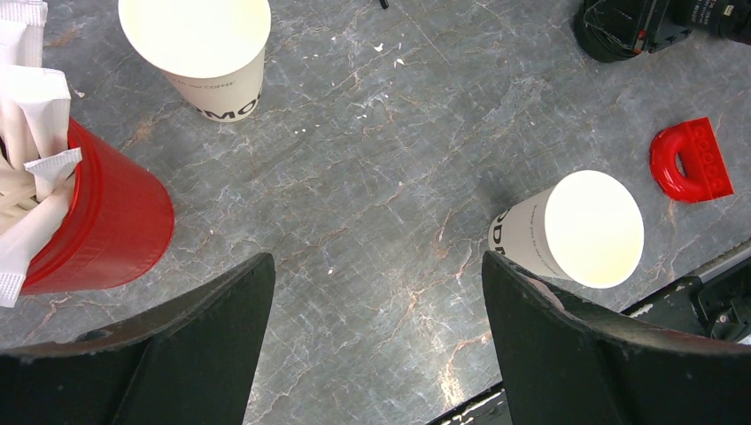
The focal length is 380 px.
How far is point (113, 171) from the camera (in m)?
0.212
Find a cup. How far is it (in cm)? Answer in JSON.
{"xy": [569, 234], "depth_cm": 28.1}
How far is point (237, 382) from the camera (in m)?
0.109
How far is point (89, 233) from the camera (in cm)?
18.9
